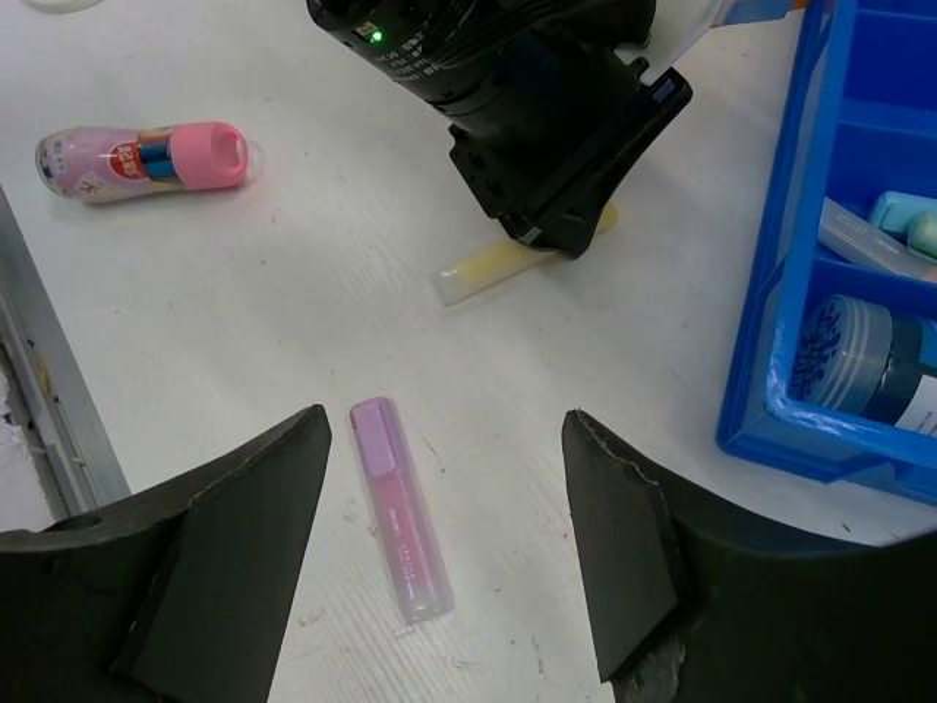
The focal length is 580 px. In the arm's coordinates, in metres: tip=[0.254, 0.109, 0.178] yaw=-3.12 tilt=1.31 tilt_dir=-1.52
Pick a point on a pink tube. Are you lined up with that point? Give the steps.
Pink tube: at (398, 513)
Going straight down, the gripper lands at: (488, 519)
Gap right in the image ≈ -0.046 m
Gap up in the image ≈ 0.003 m
Image right, in the arm's axes = (cos(yaw), sin(yaw)) = (cos(-3.12), sin(-3.12)) = (-1.000, -0.022)
Image up, in the arm's axes = (-sin(yaw), cos(yaw)) = (0.022, -1.000)
Move = gap right * image right + gap up * image up = -0.046 * (-1.000, -0.022) + 0.003 * (0.022, -1.000) = (0.046, -0.002) m
New position = tip + move = (0.254, 0.109) + (0.046, -0.002) = (0.300, 0.107) m
Length of the move = sqrt(0.046^2 + (-0.002)^2) = 0.046 m
Lined up (within 0.02 m)? 0.046 >= 0.02, so no
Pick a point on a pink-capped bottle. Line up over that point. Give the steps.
Pink-capped bottle: at (138, 158)
Going straight down, the gripper lands at: (488, 519)
Gap right in the image ≈ -0.225 m
Gap up in the image ≈ 0.225 m
Image right, in the arm's axes = (cos(yaw), sin(yaw)) = (cos(-3.12), sin(-3.12)) = (-1.000, -0.022)
Image up, in the arm's axes = (-sin(yaw), cos(yaw)) = (0.022, -1.000)
Move = gap right * image right + gap up * image up = -0.225 * (-1.000, -0.022) + 0.225 * (0.022, -1.000) = (0.230, -0.220) m
New position = tip + move = (0.254, 0.109) + (0.230, -0.220) = (0.484, -0.111) m
Length of the move = sqrt(0.230^2 + (-0.220)^2) = 0.318 m
Lined up already (within 0.02 m)? 0.318 >= 0.02, so no
